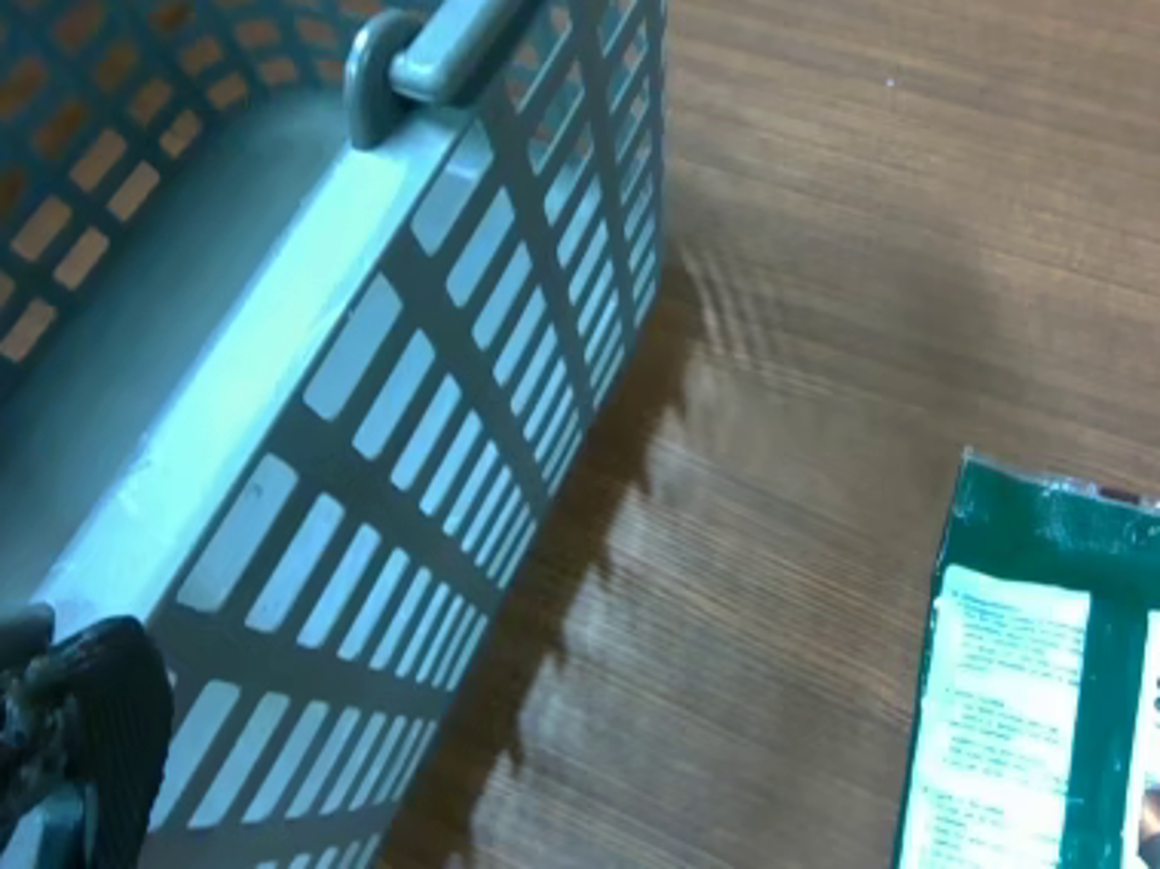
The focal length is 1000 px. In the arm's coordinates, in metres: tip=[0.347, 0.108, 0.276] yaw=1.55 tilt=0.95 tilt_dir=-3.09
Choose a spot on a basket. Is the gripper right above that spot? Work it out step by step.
Basket: at (185, 74)
Spot straight below the gripper: (763, 801)
Offset right in the picture: about -0.246 m
Offset up in the picture: about 0.286 m
Picture right, in the arm's axes = (cos(yaw), sin(yaw)) = (cos(1.55), sin(1.55)) = (0.021, 1.000)
Picture up, in the arm's axes = (-sin(yaw), cos(yaw)) = (-1.000, 0.021)
Move = offset right * picture right + offset up * picture up = -0.246 * (0.021, 1.000) + 0.286 * (-1.000, 0.021) = (-0.291, -0.240) m
New position = tip + move = (0.347, 0.108) + (-0.291, -0.240) = (0.056, -0.132) m
Length of the move = sqrt((-0.291)^2 + (-0.240)^2) = 0.377 m
Lined up (within 0.02 m)? 0.377 >= 0.02, so no
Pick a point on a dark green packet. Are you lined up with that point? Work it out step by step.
Dark green packet: at (1097, 576)
Spot straight below the gripper: (763, 801)
Offset right in the picture: about 0.125 m
Offset up in the picture: about 0.075 m
Picture right, in the arm's axes = (cos(yaw), sin(yaw)) = (cos(1.55), sin(1.55)) = (0.021, 1.000)
Picture up, in the arm's axes = (-sin(yaw), cos(yaw)) = (-1.000, 0.021)
Move = offset right * picture right + offset up * picture up = 0.125 * (0.021, 1.000) + 0.075 * (-1.000, 0.021) = (-0.072, 0.127) m
New position = tip + move = (0.347, 0.108) + (-0.072, 0.127) = (0.275, 0.235) m
Length of the move = sqrt((-0.072)^2 + 0.127^2) = 0.146 m
Lined up (within 0.02 m)? 0.146 >= 0.02, so no
